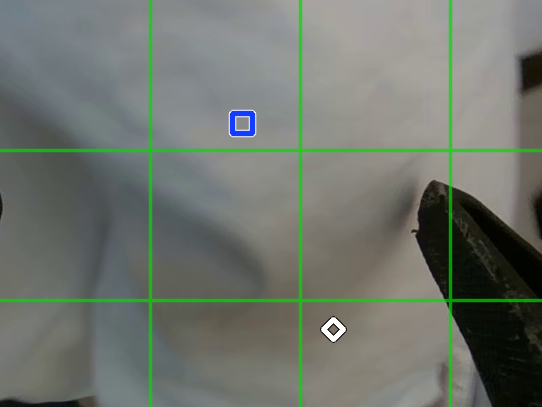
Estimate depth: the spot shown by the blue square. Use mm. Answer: 114 millimeters
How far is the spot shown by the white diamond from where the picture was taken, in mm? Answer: 164 millimeters
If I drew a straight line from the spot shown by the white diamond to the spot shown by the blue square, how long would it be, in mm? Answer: 77 millimeters
